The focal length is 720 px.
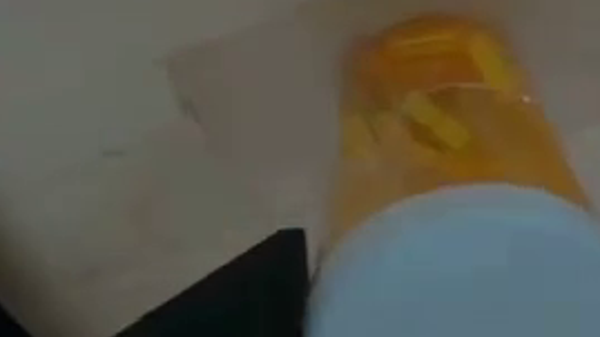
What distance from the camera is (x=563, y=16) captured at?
125 millimetres

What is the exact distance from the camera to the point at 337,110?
0.136 m

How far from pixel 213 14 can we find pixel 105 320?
0.277ft

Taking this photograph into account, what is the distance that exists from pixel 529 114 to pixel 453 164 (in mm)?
26

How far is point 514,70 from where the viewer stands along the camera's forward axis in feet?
0.402

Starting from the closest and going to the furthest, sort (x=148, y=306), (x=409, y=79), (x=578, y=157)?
(x=409, y=79) < (x=578, y=157) < (x=148, y=306)

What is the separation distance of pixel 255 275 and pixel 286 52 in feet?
0.183

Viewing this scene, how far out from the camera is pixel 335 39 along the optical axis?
0.132 meters

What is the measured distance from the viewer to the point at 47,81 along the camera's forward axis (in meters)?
0.142

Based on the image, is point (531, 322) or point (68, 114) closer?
point (531, 322)

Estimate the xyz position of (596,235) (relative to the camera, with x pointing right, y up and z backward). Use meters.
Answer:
(0.033, -0.007, -0.076)

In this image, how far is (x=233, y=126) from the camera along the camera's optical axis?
0.145 m

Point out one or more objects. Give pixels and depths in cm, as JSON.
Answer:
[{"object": "orange bottle", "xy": [458, 255], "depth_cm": 7.7}]

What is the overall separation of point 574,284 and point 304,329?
3.1 centimetres

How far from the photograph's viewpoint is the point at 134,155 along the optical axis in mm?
151

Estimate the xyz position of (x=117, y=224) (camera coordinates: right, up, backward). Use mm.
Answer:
(-38, -12, -162)

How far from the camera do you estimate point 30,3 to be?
0.436ft

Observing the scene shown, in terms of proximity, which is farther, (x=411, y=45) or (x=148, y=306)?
(x=148, y=306)
